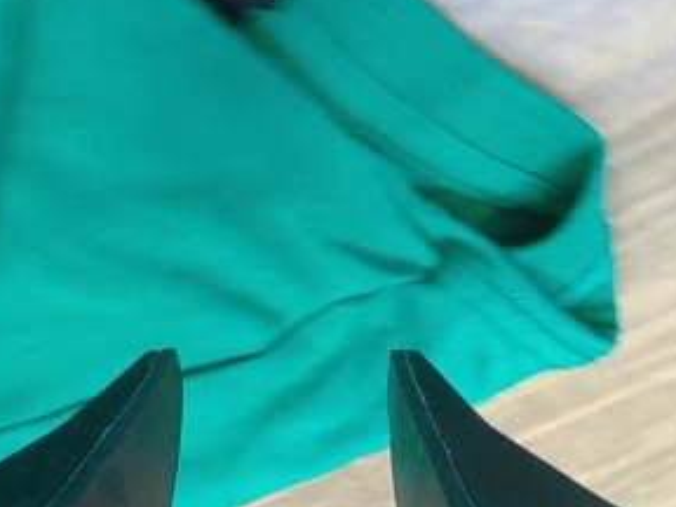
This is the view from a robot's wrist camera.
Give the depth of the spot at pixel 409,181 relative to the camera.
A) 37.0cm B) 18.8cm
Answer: B
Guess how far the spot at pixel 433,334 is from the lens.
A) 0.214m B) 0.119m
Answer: A
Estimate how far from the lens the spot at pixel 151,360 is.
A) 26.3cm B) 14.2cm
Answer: B
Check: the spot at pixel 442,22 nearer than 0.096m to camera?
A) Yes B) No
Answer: B
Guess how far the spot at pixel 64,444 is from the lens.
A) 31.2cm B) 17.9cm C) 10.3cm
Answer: C
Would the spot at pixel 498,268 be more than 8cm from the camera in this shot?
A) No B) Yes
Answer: B
